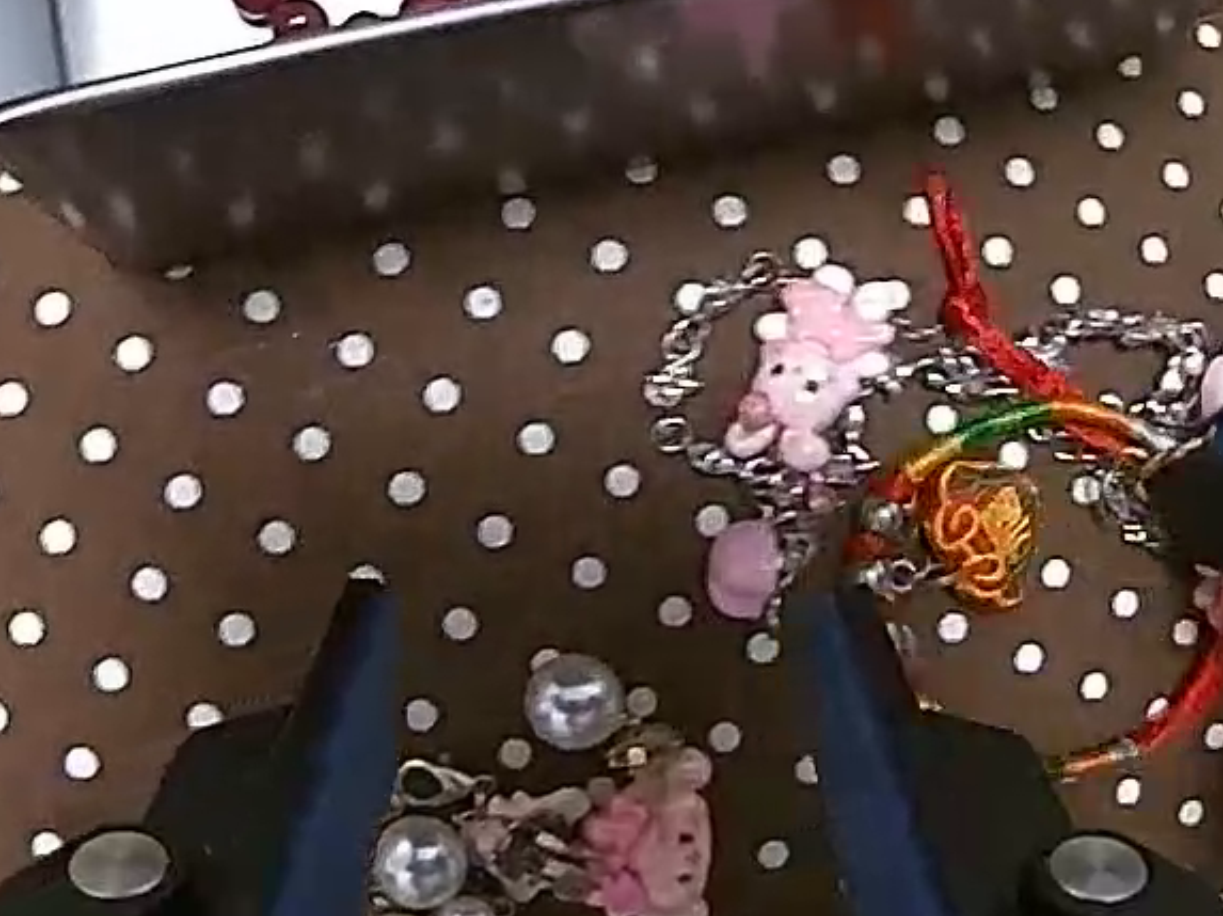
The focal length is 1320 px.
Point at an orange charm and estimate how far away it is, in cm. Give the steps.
Pixel: (978, 511)
Opposite edges: (962, 595), (984, 462)
Apparent size = √((984 − 962)² + (595 − 462)²) = 135 px
Real size ≈ 1.7 cm
Distance = focal length × real size ÷ apparent size = 1320 × 1.7 ÷ 135 = 16.6 cm
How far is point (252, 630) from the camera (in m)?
0.146
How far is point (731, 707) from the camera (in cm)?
15.4
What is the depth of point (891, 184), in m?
0.168
